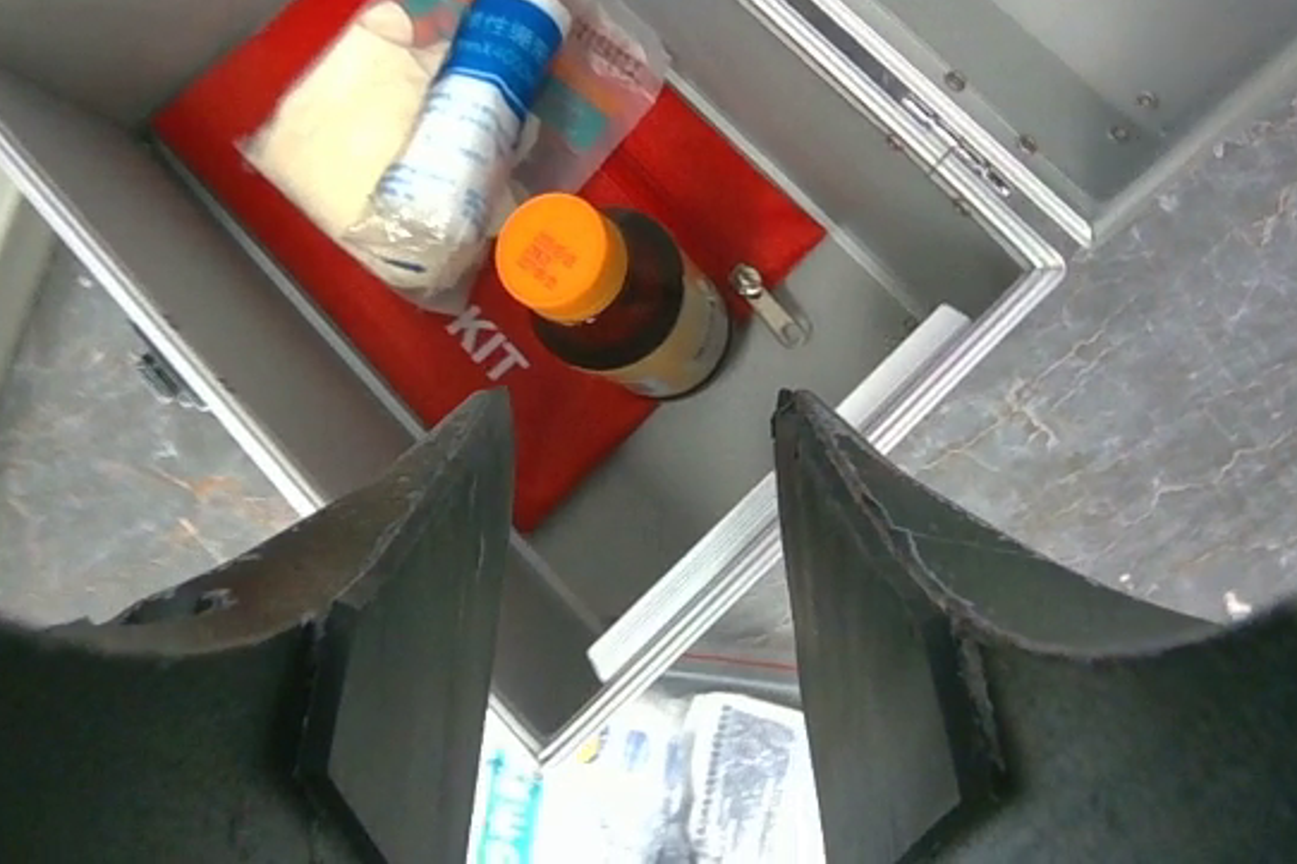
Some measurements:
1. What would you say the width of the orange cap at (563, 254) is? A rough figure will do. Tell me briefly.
Maybe 0.03 meters.
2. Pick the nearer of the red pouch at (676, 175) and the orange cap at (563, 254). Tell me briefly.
the orange cap
